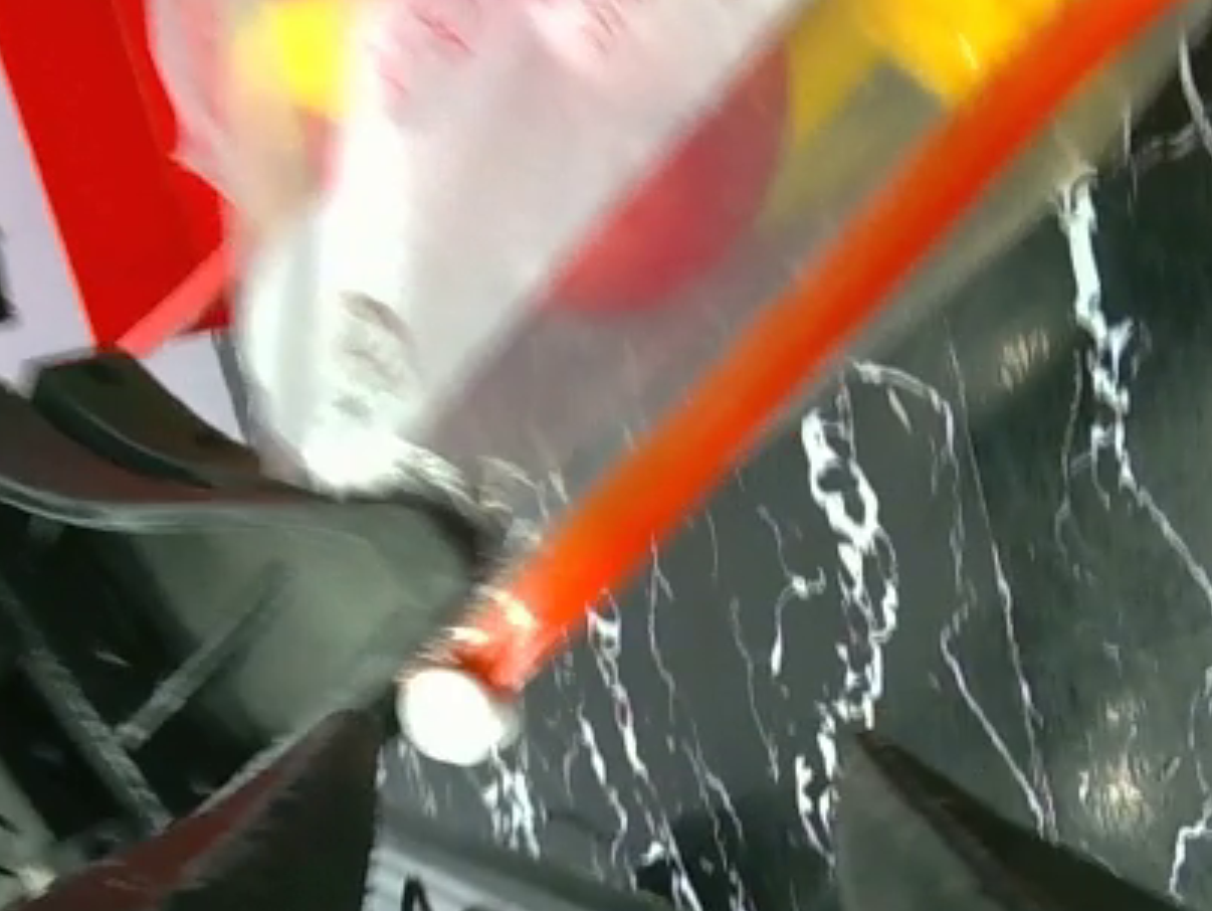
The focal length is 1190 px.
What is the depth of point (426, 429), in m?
0.17
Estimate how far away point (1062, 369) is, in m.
0.28
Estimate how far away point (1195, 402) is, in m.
0.26
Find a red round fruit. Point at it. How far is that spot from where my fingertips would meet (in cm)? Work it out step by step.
Where the fingertips would meet: at (594, 743), depth: about 14.9 cm
Red round fruit: at (700, 200), depth: about 17.5 cm
Forward = object depth - fingertip depth = 17.5 - 14.9 = 2.6 cm
Right of the fingertips: about 1.5 cm
Down from the fingertips: about -7.7 cm
Distance = sqrt(forward^2 + right^2 + down^2) = sqrt(2.6^2 + 1.5^2 + (-7.7)^2) = 8.3 cm
